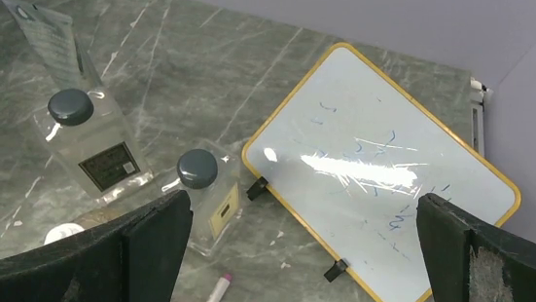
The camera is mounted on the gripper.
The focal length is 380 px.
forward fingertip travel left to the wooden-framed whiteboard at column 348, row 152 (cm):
22.7
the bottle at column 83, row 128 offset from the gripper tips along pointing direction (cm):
16.6
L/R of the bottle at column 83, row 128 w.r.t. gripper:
left
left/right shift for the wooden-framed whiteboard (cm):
4.0 right
